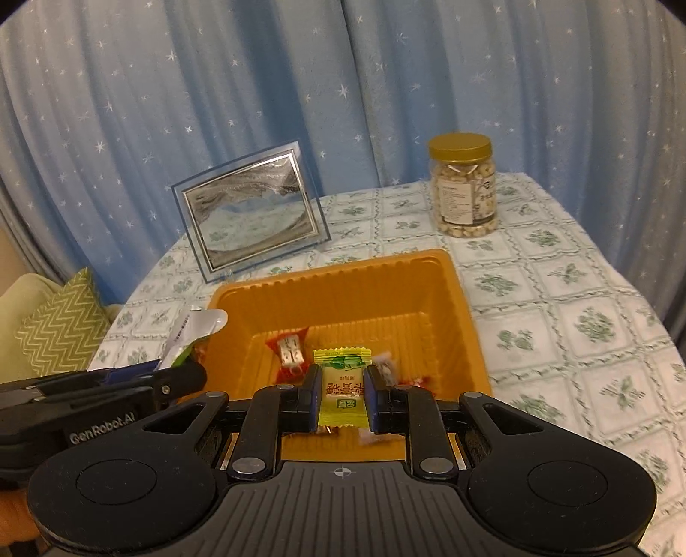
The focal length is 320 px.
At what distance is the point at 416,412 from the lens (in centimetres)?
7.9

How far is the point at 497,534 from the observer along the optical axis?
1.44 inches

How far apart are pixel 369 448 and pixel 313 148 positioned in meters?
0.581

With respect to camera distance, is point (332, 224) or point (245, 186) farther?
point (332, 224)

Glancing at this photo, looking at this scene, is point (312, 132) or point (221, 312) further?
point (312, 132)

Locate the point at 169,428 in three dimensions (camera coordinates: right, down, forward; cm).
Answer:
(-4.6, 3.5, 7.1)

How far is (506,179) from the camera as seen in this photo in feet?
1.836

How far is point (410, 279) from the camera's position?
0.330m

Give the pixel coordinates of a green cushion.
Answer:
[60,321]

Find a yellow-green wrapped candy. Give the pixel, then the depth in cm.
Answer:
(343, 381), 13.5 cm

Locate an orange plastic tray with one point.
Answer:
[450,291]

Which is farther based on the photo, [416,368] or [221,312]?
[416,368]

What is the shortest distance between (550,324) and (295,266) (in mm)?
360

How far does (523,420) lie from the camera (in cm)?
7.0

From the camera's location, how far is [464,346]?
0.230 meters

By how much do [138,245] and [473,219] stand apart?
92.7 centimetres

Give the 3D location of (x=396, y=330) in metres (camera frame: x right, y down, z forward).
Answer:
(0.058, 0.036, 0.339)

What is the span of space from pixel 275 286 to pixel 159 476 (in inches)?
12.18

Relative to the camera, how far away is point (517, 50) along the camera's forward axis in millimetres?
421

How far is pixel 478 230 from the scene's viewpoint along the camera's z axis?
429 millimetres
